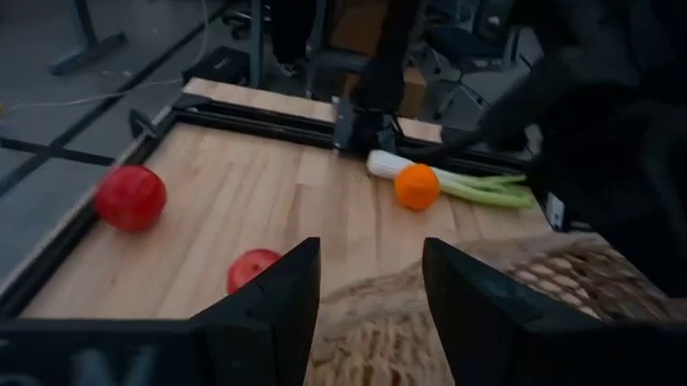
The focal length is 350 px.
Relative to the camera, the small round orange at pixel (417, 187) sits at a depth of 22.6 inches.
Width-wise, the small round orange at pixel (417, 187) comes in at 3.0 inches.
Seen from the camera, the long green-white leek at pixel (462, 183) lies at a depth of 25.2 inches.
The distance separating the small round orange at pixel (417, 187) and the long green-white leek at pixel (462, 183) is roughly 4.7 inches.
